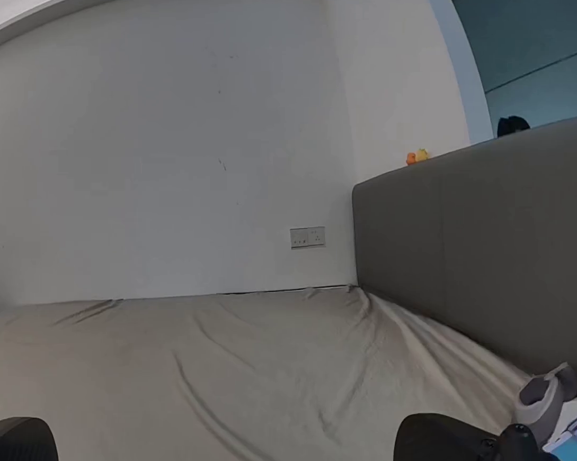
[request] distance from camera to pixel 178,25?
a: 0.90 m
b: 1.39 m
c: 3.36 m
d: 2.16 m
[reply] b: 1.39 m
[request] Which of pixel 16,409 and pixel 239,199 is at the greater distance from the camera?
a: pixel 16,409
b: pixel 239,199
[reply] b: pixel 239,199
[request] Given pixel 292,318 and pixel 61,82, return the one farther from the camera.
a: pixel 61,82
b: pixel 292,318
[reply] a: pixel 61,82
[request] Judging by depth only, is pixel 126,236 nearer to the viewer than pixel 303,312?
a: Yes
b: No
[reply] b: No
[request] How far is pixel 16,409 away from pixel 178,25?
a: 1.86 m
b: 1.14 m
[reply] a: 1.86 m
[request] How far is pixel 126,236 away from pixel 303,312?
a: 0.46 m
b: 0.95 m
[reply] b: 0.95 m
